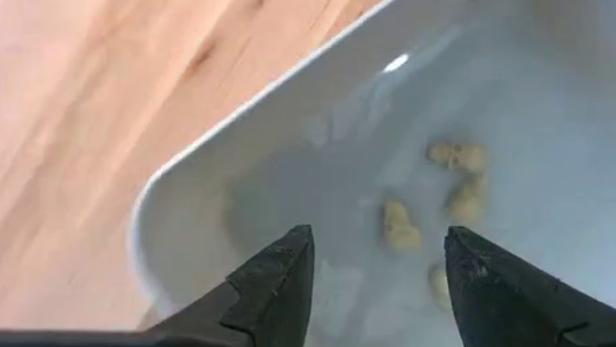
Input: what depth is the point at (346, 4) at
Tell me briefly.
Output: Roughly 20.0 cm.
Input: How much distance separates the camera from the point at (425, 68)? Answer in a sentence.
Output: It's roughly 19.9 cm from the lens.
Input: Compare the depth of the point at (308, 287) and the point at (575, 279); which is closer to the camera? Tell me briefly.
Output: The point at (308, 287), by the look of it.
